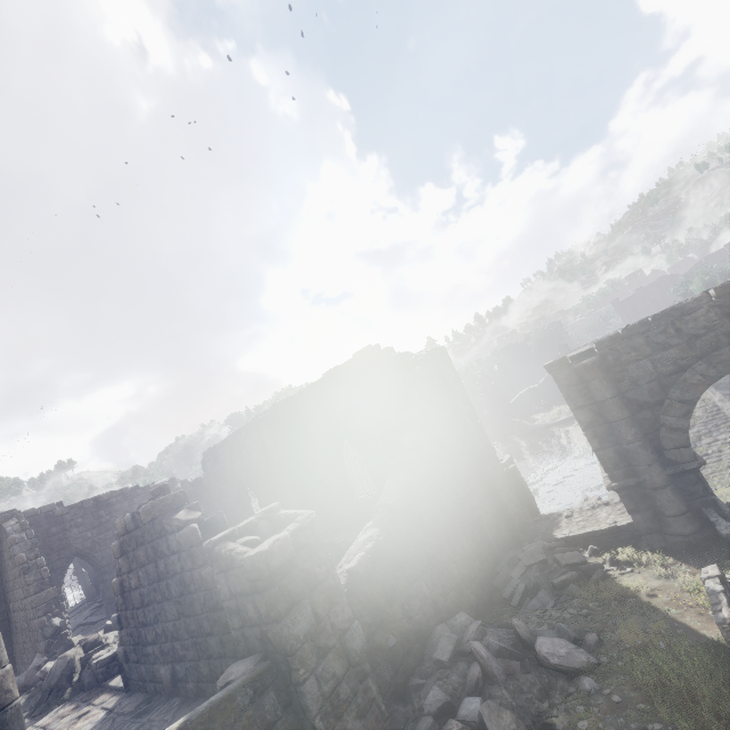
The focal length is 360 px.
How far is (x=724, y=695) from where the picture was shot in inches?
175

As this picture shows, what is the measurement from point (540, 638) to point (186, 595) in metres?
6.85

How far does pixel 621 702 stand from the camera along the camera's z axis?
5.41 meters

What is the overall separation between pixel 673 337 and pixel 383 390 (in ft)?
31.7

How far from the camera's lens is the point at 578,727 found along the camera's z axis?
523cm

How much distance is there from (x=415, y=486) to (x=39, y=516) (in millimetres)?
20567

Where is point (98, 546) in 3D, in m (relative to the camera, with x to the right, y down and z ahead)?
(-14.48, 9.89, 19.84)

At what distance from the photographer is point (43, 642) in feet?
43.2

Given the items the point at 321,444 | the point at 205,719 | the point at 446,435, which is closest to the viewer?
the point at 205,719

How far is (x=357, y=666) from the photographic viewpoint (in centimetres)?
588

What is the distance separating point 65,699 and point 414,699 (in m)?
11.2

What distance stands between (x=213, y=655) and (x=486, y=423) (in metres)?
50.4

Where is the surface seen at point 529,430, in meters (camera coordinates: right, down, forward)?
(18.13, 7.22, 40.16)

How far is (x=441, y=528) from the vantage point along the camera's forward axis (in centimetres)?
991

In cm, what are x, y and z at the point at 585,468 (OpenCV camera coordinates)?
(1712, 801, 2831)

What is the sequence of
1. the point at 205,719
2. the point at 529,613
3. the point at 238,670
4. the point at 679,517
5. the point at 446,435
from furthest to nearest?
the point at 446,435, the point at 679,517, the point at 529,613, the point at 238,670, the point at 205,719

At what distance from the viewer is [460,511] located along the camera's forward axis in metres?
11.1

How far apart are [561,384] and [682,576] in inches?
198

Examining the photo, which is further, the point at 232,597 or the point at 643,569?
the point at 643,569

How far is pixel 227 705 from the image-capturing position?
462 centimetres

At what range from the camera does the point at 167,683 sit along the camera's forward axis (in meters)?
7.85

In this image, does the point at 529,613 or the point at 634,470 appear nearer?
the point at 529,613
